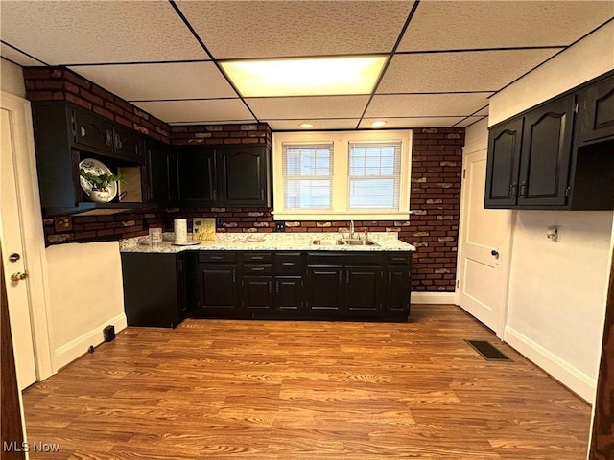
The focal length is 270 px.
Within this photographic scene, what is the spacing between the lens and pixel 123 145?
2555 mm

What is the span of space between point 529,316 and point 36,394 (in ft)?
13.0

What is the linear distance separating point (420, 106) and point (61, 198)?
10.8 feet

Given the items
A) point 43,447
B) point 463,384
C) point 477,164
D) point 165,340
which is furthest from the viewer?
point 477,164

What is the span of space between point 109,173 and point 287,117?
1879 mm

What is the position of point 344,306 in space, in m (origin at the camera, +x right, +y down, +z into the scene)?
(0.44, 0.89, 3.12)

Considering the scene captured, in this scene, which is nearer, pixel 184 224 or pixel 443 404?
pixel 443 404

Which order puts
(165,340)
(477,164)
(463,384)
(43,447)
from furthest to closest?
(477,164) > (165,340) > (463,384) > (43,447)

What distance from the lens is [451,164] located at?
140 inches

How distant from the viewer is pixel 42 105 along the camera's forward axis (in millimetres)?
1986

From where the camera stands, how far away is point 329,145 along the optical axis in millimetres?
3639

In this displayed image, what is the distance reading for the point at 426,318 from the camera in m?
3.22

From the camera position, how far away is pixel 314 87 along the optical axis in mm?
2332

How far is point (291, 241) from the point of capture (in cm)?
354

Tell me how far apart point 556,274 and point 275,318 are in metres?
2.68

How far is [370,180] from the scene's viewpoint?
366cm

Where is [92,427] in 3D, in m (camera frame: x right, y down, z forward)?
(-1.33, 1.23, 1.66)

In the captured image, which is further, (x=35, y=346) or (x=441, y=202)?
(x=441, y=202)

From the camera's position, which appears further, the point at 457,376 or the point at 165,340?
the point at 165,340

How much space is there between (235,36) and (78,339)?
110 inches

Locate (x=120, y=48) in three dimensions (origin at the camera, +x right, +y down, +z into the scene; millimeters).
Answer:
(-1186, -1155, 1705)

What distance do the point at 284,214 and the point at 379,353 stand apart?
6.75ft

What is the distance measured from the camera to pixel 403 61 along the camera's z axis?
1882 millimetres
